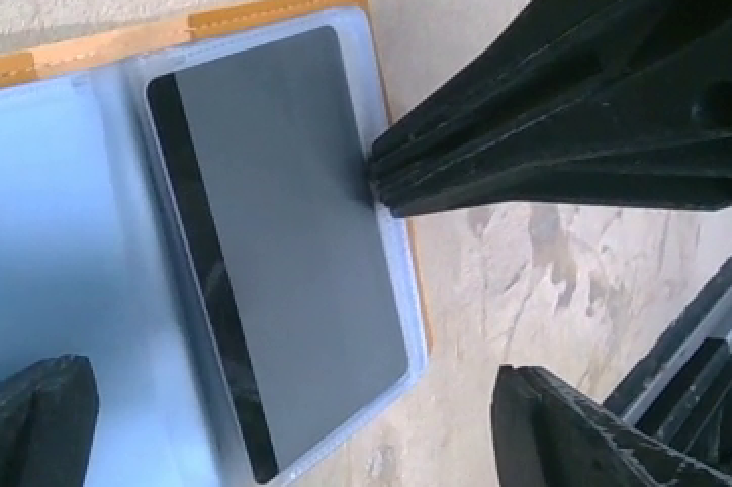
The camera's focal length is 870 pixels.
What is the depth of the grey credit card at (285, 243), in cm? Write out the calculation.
Actual size ≈ 8.5 cm
Opposite edges: (239, 53), (331, 432)
Size in pixels = sqrt((331 - 239)^2 + (432 - 53)^2) = 390 px
Depth = focal length * actual size / size in pixels = 870 * 8.5 / 390 = 19.0 cm
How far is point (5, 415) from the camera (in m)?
0.11
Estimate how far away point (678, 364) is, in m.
0.42
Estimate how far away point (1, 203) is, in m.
0.14
